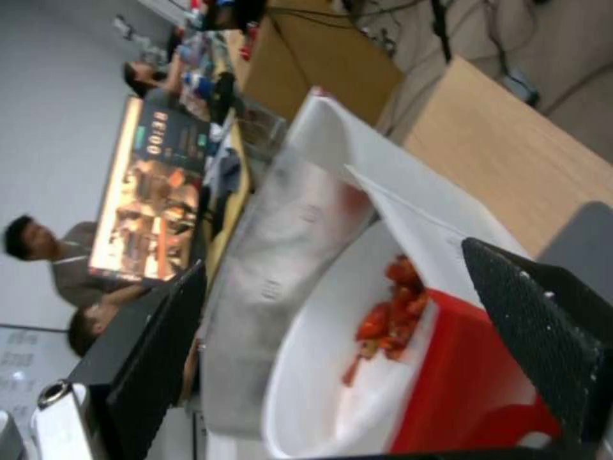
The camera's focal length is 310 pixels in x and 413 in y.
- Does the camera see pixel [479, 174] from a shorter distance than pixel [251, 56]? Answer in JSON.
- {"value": true}
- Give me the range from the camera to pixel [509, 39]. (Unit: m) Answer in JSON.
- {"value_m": 1.3}
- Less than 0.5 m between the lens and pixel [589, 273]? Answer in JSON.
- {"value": true}
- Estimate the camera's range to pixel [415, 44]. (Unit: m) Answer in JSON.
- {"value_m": 1.8}
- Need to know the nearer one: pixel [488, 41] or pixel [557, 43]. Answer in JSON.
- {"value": "pixel [557, 43]"}
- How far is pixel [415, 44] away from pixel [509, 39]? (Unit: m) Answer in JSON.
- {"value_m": 0.6}
